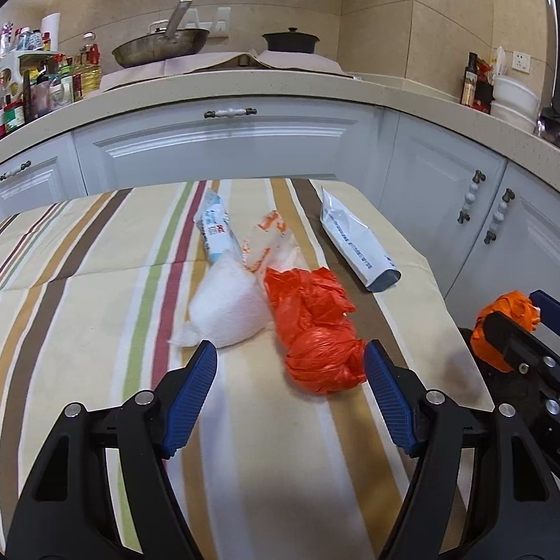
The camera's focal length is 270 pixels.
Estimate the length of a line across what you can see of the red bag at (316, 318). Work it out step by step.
True size ≈ 7.2 cm
Edge pixels: (303, 269), (335, 391)
Size in the image = √((335 − 303)² + (391 − 269)²) = 126 px
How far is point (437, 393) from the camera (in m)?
0.074
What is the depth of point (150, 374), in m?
0.144
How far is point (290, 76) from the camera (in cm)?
46.6
